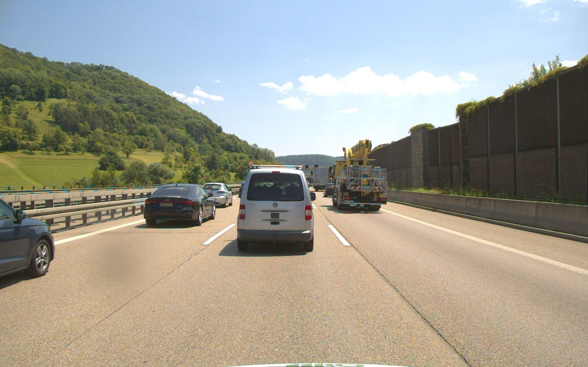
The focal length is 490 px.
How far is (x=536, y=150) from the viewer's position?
2138cm

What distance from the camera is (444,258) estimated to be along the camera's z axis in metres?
10.1

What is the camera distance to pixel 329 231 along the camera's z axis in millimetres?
15605

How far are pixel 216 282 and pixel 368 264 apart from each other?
3.11 metres

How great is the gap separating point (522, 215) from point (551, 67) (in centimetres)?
758

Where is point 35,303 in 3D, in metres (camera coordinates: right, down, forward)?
(-3.30, 1.48, 6.20)

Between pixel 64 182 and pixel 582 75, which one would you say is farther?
pixel 64 182

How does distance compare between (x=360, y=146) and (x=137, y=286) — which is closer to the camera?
(x=137, y=286)

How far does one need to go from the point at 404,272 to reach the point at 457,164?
29.4 meters

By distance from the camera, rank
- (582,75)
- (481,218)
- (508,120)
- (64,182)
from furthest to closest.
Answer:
(64,182) > (508,120) > (481,218) > (582,75)

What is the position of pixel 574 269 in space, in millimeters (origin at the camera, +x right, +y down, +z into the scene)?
(5025, 1542, 9011)

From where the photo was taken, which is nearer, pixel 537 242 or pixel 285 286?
pixel 285 286

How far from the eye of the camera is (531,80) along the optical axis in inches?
913

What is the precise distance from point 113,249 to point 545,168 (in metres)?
17.4

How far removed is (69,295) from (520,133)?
2140cm

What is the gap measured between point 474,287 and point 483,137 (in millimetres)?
21810

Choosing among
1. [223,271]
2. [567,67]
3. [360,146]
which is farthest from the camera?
[360,146]

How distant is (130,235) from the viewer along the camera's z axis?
14.3 m

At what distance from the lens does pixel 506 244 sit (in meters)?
12.7

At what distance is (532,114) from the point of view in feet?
71.2

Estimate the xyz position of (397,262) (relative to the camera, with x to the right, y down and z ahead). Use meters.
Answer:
(1.93, 1.54, 9.72)

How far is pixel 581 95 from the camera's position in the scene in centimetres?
1791

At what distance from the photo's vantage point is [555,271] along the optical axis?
8.81 m
